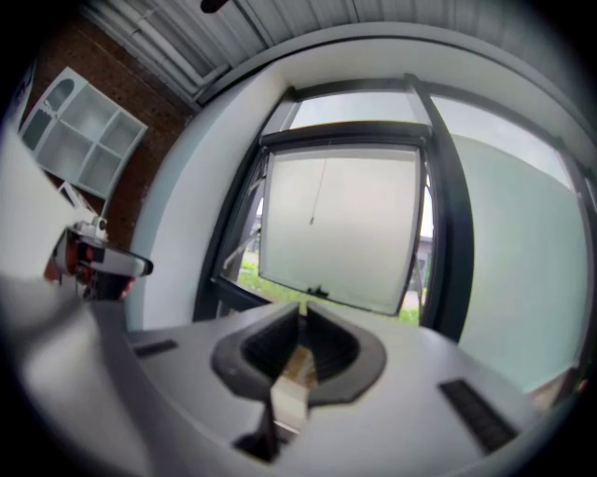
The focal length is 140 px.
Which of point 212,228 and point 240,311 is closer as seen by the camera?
point 240,311

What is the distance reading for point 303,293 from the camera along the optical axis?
0.739 m

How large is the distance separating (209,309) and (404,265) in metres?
0.976

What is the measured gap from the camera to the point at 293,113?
3.082ft

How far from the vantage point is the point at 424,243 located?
456 millimetres

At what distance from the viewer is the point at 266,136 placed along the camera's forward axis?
0.701 meters

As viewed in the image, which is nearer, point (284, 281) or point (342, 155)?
point (342, 155)

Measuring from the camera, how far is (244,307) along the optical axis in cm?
49.2

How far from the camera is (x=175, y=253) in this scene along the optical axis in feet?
1.540

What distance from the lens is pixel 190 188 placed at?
48.8 cm

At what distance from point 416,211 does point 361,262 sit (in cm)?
34.1

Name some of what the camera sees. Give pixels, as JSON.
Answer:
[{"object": "cord", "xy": [316, 201]}]

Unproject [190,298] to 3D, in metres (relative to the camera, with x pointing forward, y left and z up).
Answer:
(0.541, 0.530, -0.311)

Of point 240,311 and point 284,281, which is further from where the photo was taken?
point 284,281

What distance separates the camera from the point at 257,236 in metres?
0.834

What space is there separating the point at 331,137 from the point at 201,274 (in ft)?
2.918

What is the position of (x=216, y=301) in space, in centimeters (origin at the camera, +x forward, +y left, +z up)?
(63.7, 44.3, -35.5)

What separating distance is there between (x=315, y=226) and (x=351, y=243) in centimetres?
19.8
